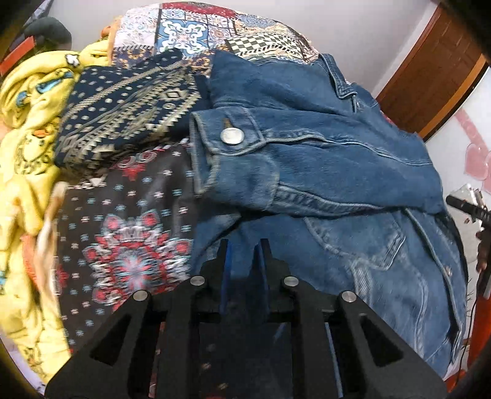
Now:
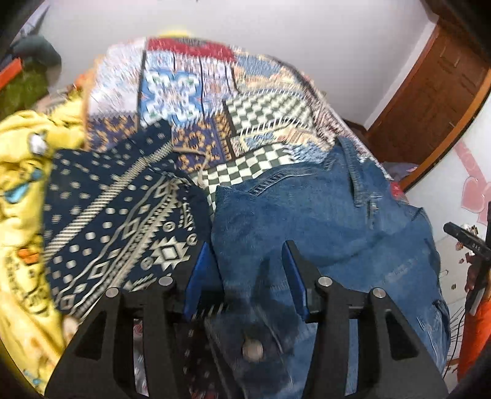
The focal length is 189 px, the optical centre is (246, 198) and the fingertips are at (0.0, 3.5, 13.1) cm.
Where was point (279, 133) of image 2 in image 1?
[270, 53]
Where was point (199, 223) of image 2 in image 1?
[199, 86]
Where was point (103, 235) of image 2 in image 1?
[120, 99]
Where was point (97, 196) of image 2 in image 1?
[119, 81]
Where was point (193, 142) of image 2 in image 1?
[199, 63]
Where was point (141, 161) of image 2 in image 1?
[157, 68]
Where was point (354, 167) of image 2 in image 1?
[334, 69]
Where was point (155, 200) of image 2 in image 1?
[167, 78]
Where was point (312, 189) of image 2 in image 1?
[292, 70]
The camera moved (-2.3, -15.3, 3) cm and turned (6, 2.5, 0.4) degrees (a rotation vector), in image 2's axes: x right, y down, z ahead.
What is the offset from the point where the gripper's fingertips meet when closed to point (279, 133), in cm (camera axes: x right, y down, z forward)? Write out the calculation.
In image 1: (270, 53)
Lens distortion: too large to triangulate
Depth ≈ 29.4 cm
Right of the camera ≈ 5.5 cm
Down from the camera ≈ -10.7 cm
From the fingertips = (right, down, depth) - fingertips = (5.5, -10.7, 29.4) - (0.0, 3.5, 13.1) = (5.5, -14.2, 16.3) cm
If I closed now, would that point be between the fingertips? no
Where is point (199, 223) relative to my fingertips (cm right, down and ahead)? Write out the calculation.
In image 1: (199, 86)
Lens distortion: too large to triangulate
Depth ≈ 18.9 cm
Right of the camera = (x - centre x) * depth / focal length = (199 - 246) * 18.9 / 189 = -4.7 cm
Down from the camera = (y - centre y) * depth / focal length = (223 - 198) * 18.9 / 189 = 2.5 cm
From the fingertips = (right, down, depth) - fingertips = (-4.7, 2.5, 18.9) - (0.0, 3.5, 13.1) = (-4.7, -1.0, 5.8) cm
If I closed now, would that point be between the fingertips? no
